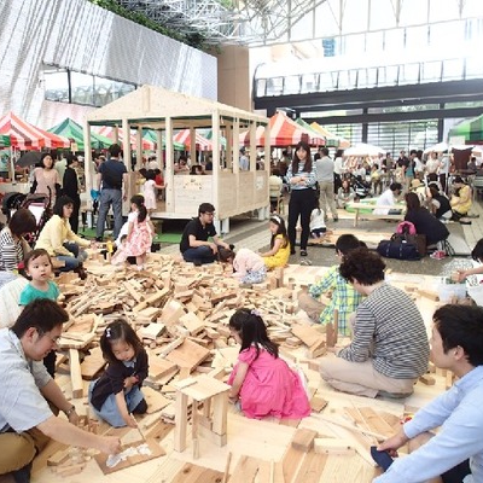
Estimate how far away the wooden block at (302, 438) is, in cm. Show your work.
Endpoints: (307, 428), (299, 450)
Physical size: about 17.5 cm
Size in the image = sqrt((307 - 299)^2 + (450 - 428)^2) = 23 px
Focal length: about 500 px
Distance from the camera = focal length * physical size / size in the image = 500 * 17.5 / 23 = 380.4 cm
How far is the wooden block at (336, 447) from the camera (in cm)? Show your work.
Endpoints: (313, 445), (354, 447)
Physical size: about 30.1 cm
Size in the image = sqrt((354 - 313)^2 + (447 - 445)^2) = 41 px
Distance from the camera = focal length * physical size / size in the image = 500 * 30.1 / 41 = 367.1 cm
